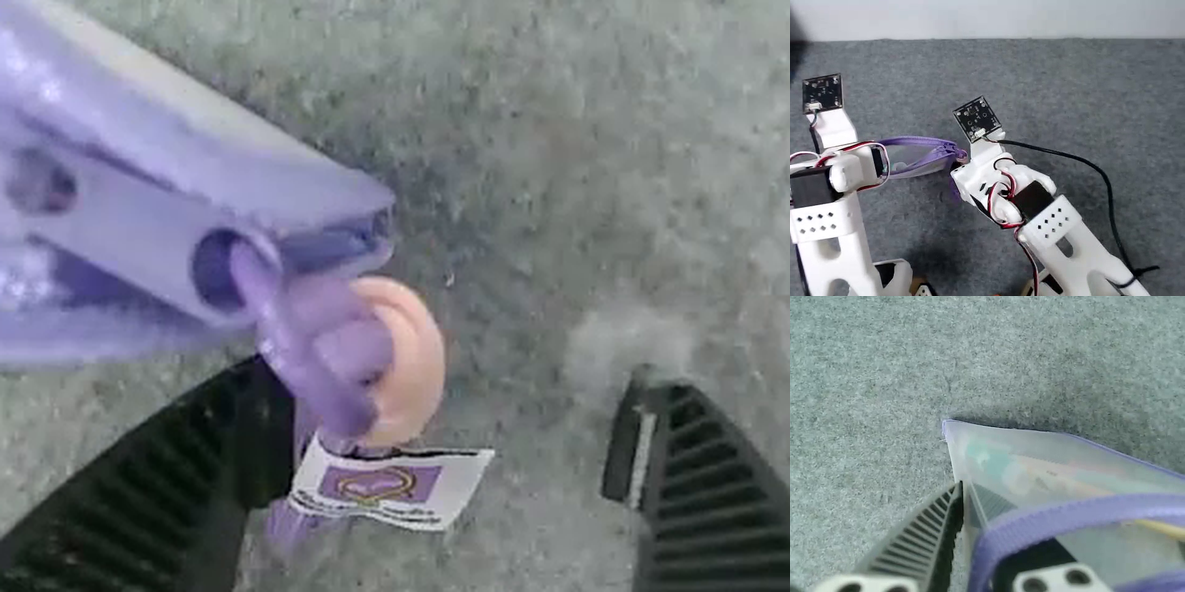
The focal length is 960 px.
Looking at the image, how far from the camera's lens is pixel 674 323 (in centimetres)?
25.3

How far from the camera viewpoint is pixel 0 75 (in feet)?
0.321

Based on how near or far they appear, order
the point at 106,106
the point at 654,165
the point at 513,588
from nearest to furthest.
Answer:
the point at 106,106 < the point at 513,588 < the point at 654,165

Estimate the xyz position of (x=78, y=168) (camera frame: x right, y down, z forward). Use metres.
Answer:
(-0.035, -0.014, 0.105)

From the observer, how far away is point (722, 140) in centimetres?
26.7

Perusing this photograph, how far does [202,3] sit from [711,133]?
0.154 m

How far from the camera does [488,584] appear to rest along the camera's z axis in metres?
0.239

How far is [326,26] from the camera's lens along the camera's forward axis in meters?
0.283

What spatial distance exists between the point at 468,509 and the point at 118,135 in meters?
0.164

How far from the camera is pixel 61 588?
89 mm

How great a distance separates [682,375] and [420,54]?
11.6 cm

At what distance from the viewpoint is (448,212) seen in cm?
26.5

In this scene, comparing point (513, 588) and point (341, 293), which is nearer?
point (341, 293)

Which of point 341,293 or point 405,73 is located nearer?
point 341,293

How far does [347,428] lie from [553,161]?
0.560ft

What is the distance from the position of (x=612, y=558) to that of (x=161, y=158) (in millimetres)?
173

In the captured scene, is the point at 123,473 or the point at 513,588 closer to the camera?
the point at 123,473

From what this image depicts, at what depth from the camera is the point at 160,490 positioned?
103 millimetres

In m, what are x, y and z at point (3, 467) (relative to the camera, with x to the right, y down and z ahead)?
(-0.101, 0.044, 0.253)

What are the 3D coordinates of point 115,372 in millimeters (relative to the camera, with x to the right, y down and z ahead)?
(-75, 20, 258)

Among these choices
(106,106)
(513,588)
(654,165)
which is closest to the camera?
(106,106)

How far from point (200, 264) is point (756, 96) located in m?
0.209

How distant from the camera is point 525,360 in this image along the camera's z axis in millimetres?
253
